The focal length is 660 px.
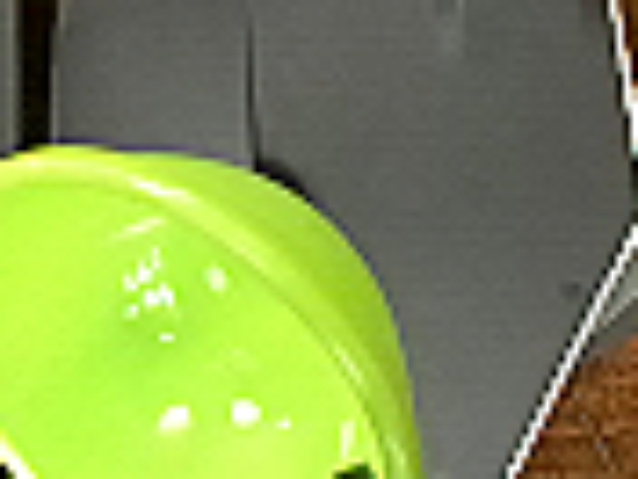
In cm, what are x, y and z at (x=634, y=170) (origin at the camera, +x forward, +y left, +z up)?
(38.4, -18.2, 4.0)

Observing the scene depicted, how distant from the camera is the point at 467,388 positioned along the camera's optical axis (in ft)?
1.279

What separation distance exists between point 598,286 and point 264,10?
0.908 ft

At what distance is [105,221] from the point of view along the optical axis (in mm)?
160

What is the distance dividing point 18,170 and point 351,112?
31.1 cm

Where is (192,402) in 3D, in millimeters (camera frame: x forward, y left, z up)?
(172, 33, -43)

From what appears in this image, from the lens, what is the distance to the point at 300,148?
432 mm

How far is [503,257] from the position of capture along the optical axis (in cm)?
39.4

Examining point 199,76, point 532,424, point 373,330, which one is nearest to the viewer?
point 373,330

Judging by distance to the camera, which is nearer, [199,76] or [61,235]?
[61,235]

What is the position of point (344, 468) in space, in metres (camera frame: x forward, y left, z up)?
(0.151, -0.006, -0.052)

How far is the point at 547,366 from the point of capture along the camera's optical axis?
380 mm

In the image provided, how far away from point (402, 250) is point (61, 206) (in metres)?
0.282

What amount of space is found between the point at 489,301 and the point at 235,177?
28.9 cm

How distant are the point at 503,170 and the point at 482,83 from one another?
5.6cm

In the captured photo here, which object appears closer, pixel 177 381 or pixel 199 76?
pixel 177 381

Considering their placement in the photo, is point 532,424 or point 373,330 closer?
point 373,330

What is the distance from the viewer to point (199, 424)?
0.568 feet

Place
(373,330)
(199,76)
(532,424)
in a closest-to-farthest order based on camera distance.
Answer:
(373,330)
(532,424)
(199,76)

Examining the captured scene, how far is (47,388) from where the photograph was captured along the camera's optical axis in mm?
160

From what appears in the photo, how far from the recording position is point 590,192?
0.387 meters

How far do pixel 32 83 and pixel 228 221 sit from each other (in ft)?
1.521

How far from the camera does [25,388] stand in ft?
0.511
